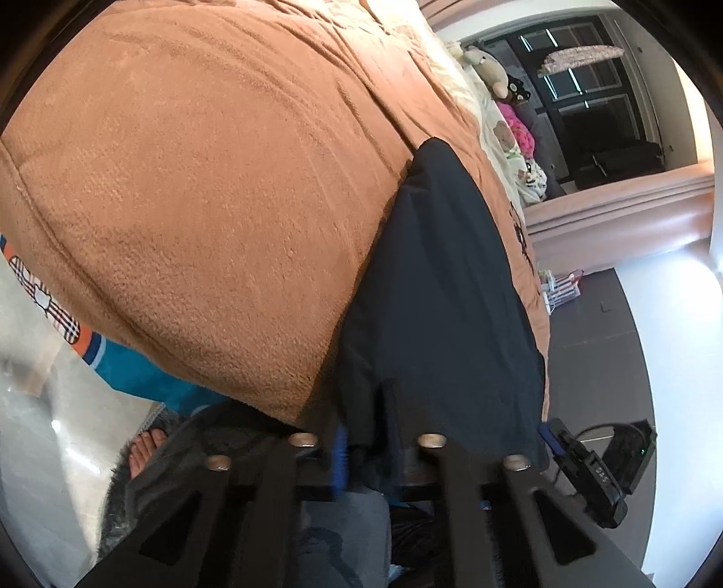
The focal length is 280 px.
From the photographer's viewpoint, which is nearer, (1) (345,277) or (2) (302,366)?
(2) (302,366)

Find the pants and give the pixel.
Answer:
(443,289)

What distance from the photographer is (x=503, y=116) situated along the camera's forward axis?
123.5 cm

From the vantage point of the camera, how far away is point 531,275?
0.810 m

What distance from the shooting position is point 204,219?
0.284ft

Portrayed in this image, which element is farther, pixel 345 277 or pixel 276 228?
pixel 345 277

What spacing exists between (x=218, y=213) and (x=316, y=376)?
7.8 cm

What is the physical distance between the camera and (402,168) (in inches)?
9.57

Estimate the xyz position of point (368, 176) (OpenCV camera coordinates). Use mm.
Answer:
(4, -102, 190)

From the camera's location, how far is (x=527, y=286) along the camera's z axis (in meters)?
0.736

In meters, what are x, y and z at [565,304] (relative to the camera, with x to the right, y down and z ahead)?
(1.535, -0.068, 1.694)

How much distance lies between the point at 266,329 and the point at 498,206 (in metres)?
0.687

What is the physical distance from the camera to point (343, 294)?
13.8 centimetres

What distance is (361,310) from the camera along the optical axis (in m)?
0.132

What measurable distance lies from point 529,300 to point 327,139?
0.801m

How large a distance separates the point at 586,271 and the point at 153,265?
230.2 cm

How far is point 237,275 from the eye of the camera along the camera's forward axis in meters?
0.095

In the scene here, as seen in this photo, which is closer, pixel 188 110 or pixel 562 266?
pixel 188 110
